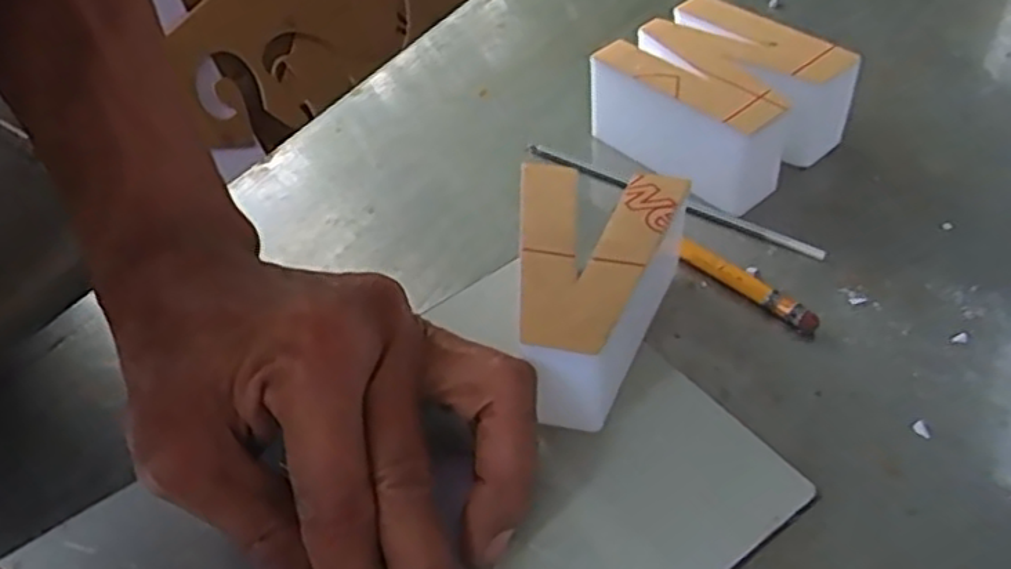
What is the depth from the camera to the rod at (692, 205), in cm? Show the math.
Opposite edges: (528, 146), (825, 256)
Actual size parallel to the image plane ≈ 13.1 cm
Apparent size = √((825 − 528)² + (256 − 146)²) = 317 px
Focal length ≈ 820 px
Distance from the camera = focal length × actual size ÷ apparent size = 820 × 13.1 ÷ 317 = 33.9 cm
